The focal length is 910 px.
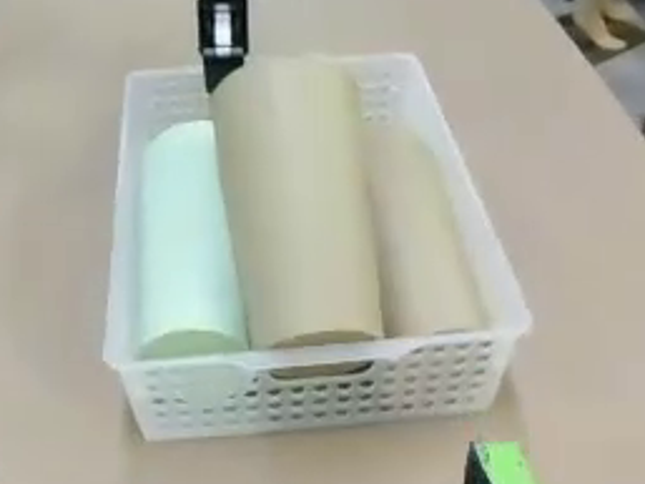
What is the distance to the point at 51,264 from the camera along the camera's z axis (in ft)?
1.934

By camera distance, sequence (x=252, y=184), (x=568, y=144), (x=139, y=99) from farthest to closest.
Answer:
(x=568, y=144) > (x=139, y=99) > (x=252, y=184)

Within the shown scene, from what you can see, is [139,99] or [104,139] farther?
[104,139]

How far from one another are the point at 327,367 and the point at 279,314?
37mm

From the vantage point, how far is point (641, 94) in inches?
93.47

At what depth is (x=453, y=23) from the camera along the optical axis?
2.807ft

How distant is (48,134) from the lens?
711 millimetres

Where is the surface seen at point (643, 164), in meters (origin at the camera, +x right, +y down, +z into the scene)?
(0.251, -0.057, 0.679)

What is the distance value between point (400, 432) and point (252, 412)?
82 millimetres

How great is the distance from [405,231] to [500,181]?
17.2 cm

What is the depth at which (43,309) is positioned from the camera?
0.556 m

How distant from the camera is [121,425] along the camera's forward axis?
0.488 metres

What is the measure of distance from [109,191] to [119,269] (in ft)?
0.579

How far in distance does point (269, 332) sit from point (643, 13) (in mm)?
2694

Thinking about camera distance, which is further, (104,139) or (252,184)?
(104,139)

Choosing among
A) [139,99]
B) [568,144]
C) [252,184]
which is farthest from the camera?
[568,144]

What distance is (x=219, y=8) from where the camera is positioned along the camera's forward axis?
551mm

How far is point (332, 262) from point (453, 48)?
1.415ft

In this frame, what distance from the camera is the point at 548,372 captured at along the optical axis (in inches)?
20.40

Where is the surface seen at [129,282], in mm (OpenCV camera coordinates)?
(-106, 23, 493)

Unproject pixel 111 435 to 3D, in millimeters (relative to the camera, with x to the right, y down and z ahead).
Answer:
(-113, 107, 482)

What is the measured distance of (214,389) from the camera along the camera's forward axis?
452mm
